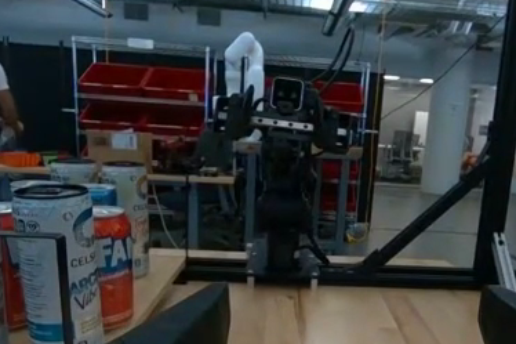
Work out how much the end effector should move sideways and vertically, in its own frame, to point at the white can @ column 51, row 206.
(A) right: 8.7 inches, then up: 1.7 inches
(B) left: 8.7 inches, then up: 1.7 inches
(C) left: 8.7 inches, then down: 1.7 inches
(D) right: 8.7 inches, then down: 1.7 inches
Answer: C
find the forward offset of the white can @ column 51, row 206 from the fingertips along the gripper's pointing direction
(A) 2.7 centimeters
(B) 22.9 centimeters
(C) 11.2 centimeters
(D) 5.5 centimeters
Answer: B
